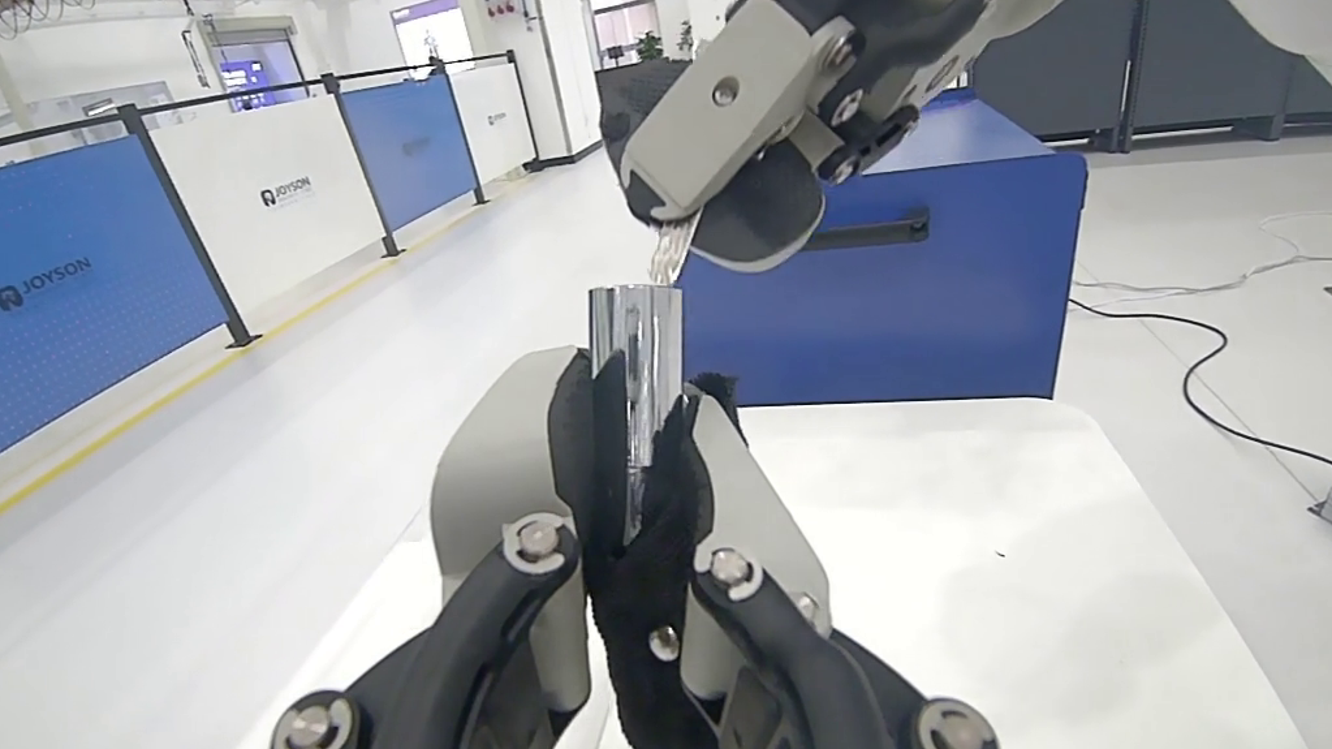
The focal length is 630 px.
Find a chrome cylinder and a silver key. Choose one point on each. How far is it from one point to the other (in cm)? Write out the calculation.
Chrome cylinder: pixel (634, 325), depth ≈ 12.3 cm
Silver key: pixel (675, 239), depth ≈ 15.0 cm
Offset in the image plane ≈ 2.6 cm
Depth offset = 15.0 - 12.3 = 2.7 cm
Distance = √(offset in the image plane² + depth offset²) = √(2.6² + 2.7²) = 3.7 cm
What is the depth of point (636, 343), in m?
0.124
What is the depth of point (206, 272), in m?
3.065
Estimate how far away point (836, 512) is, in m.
0.511
